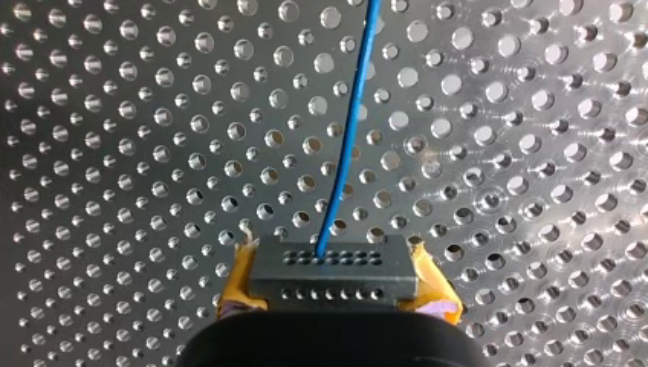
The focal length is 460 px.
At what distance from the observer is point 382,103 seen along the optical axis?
0.719ft

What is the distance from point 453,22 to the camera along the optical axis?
0.20m

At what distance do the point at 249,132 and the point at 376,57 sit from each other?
7.3 centimetres

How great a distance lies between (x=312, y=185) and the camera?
0.24m

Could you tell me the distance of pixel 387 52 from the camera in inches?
8.41

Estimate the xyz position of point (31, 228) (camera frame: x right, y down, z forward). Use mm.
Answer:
(-176, 19, 276)

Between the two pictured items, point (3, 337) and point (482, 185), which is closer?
point (482, 185)

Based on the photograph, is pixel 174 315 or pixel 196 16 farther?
pixel 174 315

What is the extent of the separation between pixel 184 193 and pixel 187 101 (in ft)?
0.16

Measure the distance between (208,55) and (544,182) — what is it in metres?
0.17

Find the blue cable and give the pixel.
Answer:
(347,146)

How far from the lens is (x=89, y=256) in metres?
0.27

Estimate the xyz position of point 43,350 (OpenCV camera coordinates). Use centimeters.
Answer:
(-18.5, 10.1, 30.3)

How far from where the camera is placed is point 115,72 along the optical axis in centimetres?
23.8

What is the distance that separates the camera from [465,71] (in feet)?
0.68

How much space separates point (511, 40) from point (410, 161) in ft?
0.22

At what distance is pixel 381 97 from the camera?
222mm

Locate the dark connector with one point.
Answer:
(336, 282)

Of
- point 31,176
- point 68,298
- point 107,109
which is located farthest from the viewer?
point 68,298
